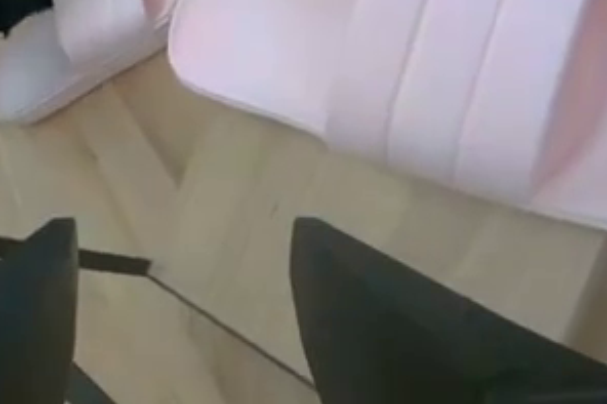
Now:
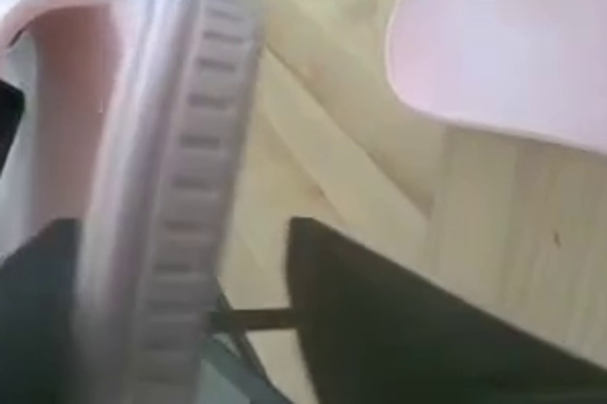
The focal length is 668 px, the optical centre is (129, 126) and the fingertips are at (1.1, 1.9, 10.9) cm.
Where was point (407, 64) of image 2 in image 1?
[189, 43]
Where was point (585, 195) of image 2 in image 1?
[301, 173]
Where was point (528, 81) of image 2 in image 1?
[274, 66]
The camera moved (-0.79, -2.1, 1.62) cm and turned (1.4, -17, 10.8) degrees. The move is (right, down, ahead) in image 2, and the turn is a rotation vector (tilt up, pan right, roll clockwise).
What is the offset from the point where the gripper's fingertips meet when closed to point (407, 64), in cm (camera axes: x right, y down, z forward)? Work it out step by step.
Same point in image 1: (189, 43)
Lens distortion: small
Corrected for the turn = (189, 43) rotated by (-1.4, 17, -10.8) degrees = (382, 24)
Disparity in y = 24 - 64 = -40 px
Pixels from centre = 24 - 126 = -102 px
Depth = (focal length * move down - pixels from centre * move ahead) / disparity = (668 * (-2.1) - (-102) * 1.62) / (-40) = (-1402.8 - (-165.24)) / (-40) = -1237.56 / (-40) = 30.9 cm
Right of the camera = (x - centre x) * depth / focal length = (407 - 129) * 30.9 / 668 = 12.9 cm
Down from the camera = (y - centre y) * depth / focal length = (64 - 126) * 30.9 / 668 = -2.9 cm
Offset = (right, down, depth) - fingertips = (12.9, -2.9, 30.9) - (1.1, 1.9, 10.9) = (11.8, -4.8, 20.0) cm
If I closed now, would that point be between the fingertips? no
